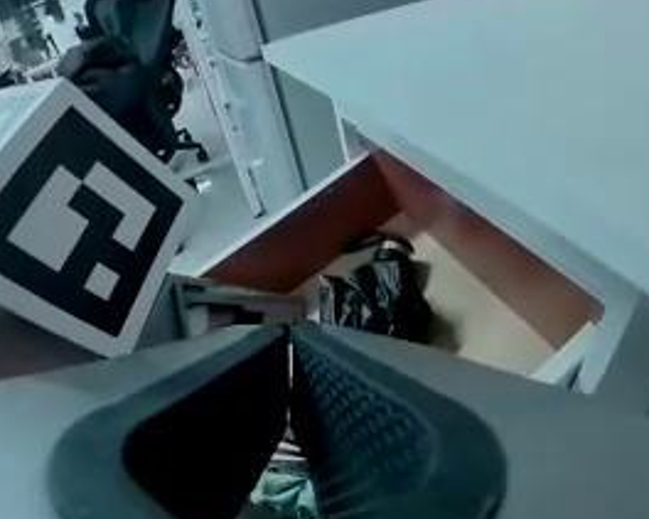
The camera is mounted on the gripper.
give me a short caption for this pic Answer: gripper near an open drawer
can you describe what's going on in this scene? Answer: a gripper with dark fingers is at the bottom of the view, in front of an open drawer with reddish-brown sides and a shiny black bundle inside. a cube with a black and white square marker sits on the left, and a pale surface juts out over the drawer on the right. there's a dark office chair in the background, and the whole image has a bluish tint.
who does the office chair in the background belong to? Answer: can't tell from the photo
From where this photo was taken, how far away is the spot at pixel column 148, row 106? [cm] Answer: 108.7
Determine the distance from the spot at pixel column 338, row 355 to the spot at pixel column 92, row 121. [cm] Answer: 9.7
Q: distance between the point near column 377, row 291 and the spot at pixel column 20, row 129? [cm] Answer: 30.0
